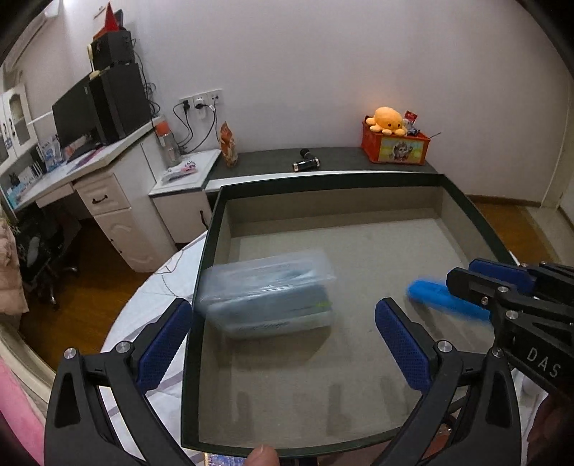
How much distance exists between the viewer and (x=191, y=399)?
0.303 ft

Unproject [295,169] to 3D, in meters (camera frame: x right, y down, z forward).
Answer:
(0.061, -0.295, 0.944)

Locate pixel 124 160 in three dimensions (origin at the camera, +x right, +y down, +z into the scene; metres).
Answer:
(-0.671, -0.323, 0.727)

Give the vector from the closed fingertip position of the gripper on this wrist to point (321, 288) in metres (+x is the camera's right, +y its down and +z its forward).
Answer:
(0.025, -0.003, 0.004)

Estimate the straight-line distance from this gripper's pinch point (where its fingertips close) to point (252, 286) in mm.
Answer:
19

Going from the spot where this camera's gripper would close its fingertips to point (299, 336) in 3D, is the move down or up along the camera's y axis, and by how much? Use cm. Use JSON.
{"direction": "down", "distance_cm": 4.4}

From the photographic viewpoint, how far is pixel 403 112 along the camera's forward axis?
0.972 meters

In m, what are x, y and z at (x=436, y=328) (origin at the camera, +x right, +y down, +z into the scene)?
(0.136, 0.081, 0.147)

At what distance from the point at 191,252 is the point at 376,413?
9.57 inches

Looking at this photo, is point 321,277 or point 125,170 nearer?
point 321,277

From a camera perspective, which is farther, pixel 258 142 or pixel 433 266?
pixel 258 142

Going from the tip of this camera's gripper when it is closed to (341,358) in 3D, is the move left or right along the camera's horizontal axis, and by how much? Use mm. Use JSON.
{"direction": "right", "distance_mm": 46}

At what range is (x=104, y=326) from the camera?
87.2cm

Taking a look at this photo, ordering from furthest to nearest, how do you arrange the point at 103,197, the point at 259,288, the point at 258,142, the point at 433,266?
the point at 258,142 > the point at 103,197 > the point at 433,266 > the point at 259,288

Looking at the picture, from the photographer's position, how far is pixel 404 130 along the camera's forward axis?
886 millimetres

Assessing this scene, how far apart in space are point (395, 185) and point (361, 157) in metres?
0.921

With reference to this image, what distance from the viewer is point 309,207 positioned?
9.79 inches

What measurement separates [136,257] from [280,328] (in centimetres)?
119.0

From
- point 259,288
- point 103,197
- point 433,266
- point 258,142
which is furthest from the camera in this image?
point 258,142

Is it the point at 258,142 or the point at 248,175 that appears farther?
the point at 258,142

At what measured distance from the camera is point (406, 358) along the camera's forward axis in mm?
69

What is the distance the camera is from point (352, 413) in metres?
0.113

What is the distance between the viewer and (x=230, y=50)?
77.4cm

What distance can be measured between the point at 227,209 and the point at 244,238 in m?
0.037

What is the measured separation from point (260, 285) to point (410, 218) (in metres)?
0.217

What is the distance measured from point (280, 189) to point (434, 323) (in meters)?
0.205

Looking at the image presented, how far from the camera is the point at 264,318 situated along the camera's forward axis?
13.8cm
